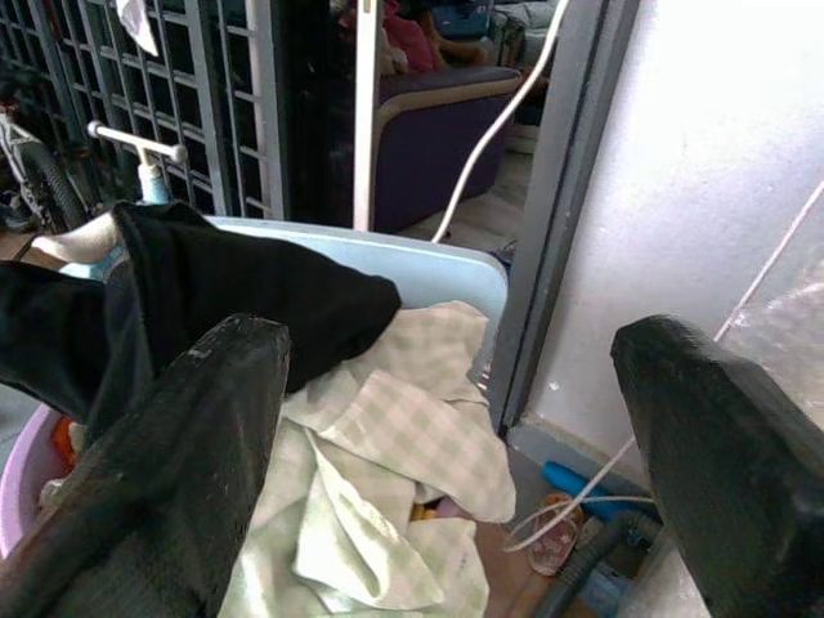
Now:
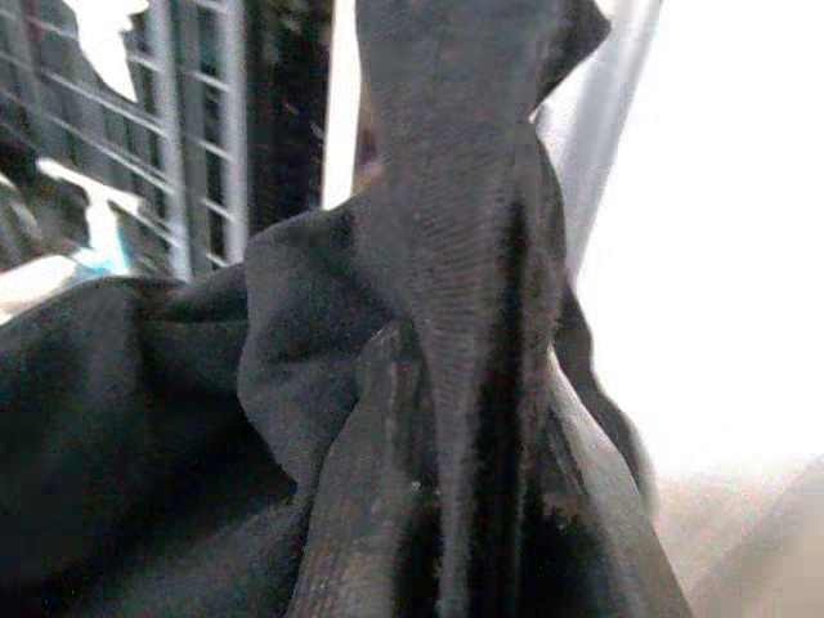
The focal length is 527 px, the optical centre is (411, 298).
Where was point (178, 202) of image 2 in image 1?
[214, 150]
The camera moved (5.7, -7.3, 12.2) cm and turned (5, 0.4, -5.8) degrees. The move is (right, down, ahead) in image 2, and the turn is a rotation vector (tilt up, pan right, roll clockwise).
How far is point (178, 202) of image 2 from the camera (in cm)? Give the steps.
Match in image 1: (214, 150)
Lens distortion: small
Without the rotation = (214, 150) rotated by (-5, -0.4, 5.8) degrees = (228, 179)
Disparity in x = 228 - 178 = 50 px
Pixels from centre = 228 - 411 = -183 px
Depth = (focal length * move right - pixels from centre * move ahead) / disparity = (527 * 5.7 - (-183) * 12.2) / 50 = (3003.9 - (-2232.6)) / 50 = 5236.5 / 50 = 104.7 cm
